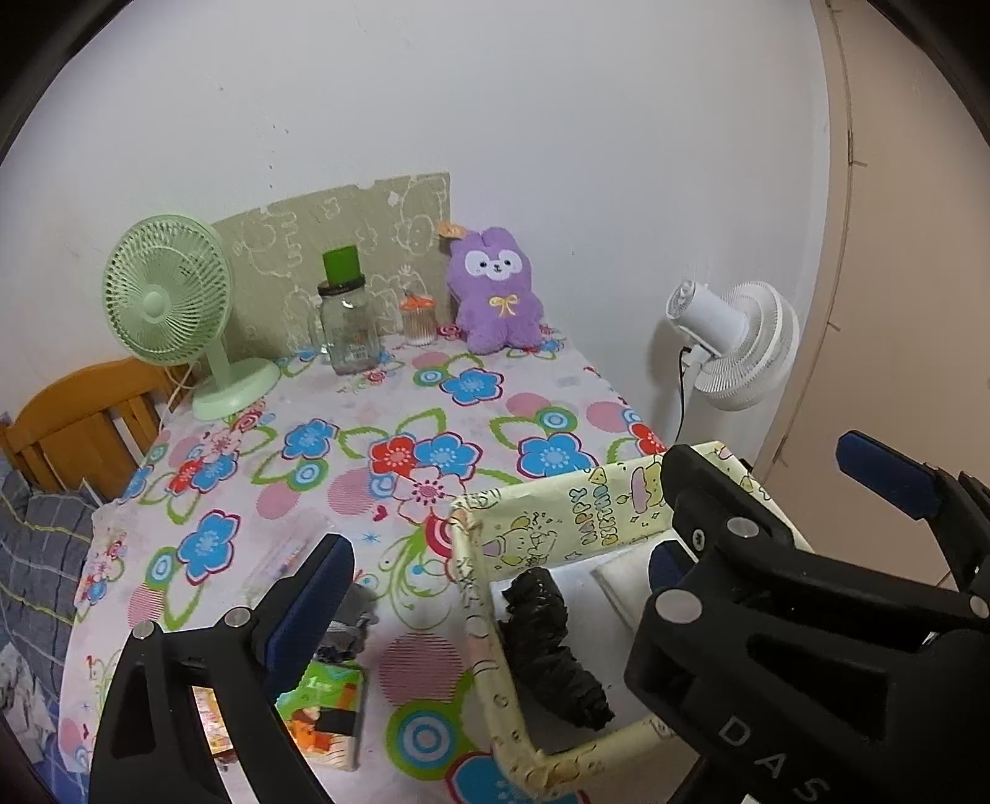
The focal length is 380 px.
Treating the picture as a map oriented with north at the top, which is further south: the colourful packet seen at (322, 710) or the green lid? The colourful packet
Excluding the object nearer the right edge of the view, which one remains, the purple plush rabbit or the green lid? The green lid
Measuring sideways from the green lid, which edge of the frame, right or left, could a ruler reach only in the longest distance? Right
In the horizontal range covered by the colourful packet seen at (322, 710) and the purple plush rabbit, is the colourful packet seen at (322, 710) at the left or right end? Left
